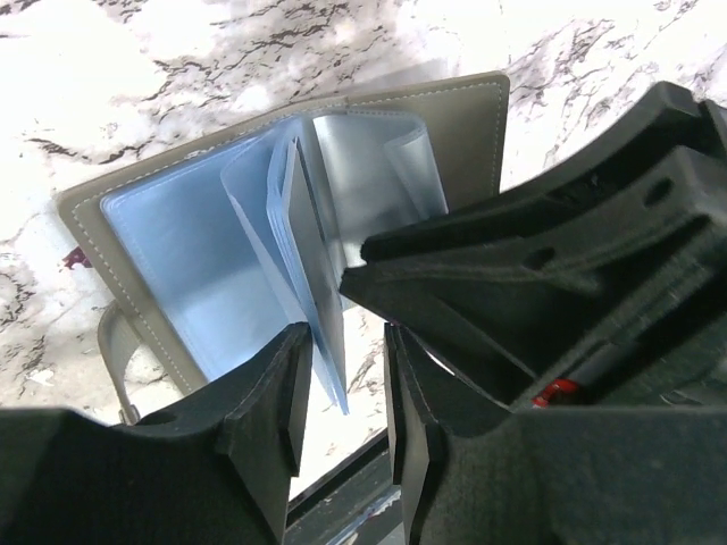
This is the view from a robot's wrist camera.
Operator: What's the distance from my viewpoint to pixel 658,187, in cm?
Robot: 10.3
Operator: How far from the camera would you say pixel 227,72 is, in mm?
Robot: 141
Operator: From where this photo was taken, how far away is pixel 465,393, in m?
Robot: 0.087
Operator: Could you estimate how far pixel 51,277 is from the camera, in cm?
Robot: 13.8
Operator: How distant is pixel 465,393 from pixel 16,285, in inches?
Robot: 5.3
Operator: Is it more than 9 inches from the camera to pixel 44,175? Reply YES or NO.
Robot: NO
